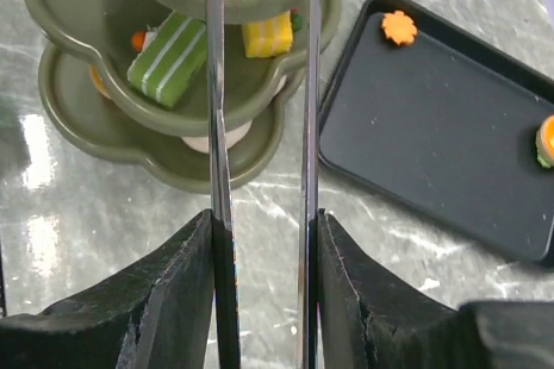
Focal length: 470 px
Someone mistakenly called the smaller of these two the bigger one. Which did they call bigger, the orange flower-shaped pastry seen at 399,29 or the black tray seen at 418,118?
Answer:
the orange flower-shaped pastry
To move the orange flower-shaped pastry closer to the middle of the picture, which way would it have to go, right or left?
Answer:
left
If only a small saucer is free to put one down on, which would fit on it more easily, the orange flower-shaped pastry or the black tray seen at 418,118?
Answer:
the orange flower-shaped pastry
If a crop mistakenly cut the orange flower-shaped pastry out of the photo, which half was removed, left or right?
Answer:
right
